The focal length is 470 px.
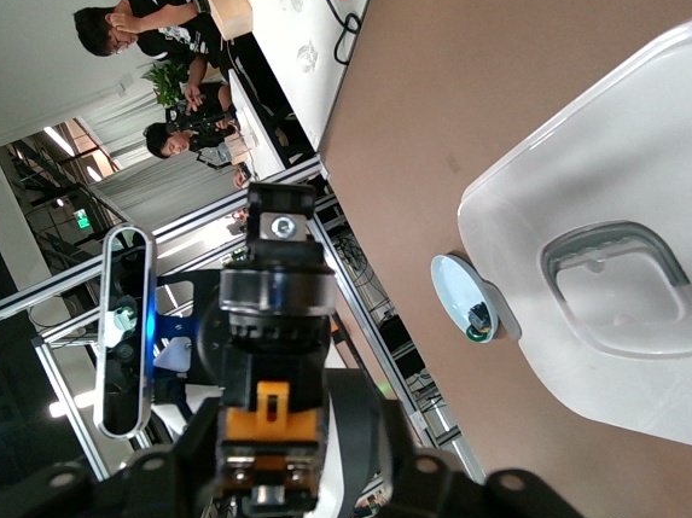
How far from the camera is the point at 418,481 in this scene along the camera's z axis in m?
0.110

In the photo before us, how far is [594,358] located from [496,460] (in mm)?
976

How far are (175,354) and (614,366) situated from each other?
307 millimetres

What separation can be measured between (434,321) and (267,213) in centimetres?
102.8

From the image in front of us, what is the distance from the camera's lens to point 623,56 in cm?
39.9

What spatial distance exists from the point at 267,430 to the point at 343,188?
1220mm

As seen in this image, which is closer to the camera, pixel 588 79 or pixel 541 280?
pixel 541 280

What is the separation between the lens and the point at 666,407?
31.3 cm

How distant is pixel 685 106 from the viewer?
0.700ft

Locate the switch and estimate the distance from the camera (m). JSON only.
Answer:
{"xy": [268, 428], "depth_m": 0.129}

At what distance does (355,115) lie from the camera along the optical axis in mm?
998

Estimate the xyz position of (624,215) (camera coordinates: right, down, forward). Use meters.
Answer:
(0.162, -0.025, 0.272)

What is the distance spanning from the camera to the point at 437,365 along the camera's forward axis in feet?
4.247

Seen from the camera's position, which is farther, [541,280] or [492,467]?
[492,467]

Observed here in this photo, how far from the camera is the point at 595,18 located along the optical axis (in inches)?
15.97

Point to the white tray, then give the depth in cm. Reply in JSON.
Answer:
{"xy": [624, 204], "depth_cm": 26.8}

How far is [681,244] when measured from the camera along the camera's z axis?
0.811ft

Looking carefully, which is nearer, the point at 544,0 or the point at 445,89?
the point at 544,0

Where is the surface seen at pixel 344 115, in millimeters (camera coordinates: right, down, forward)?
(-3, -324, 1050)
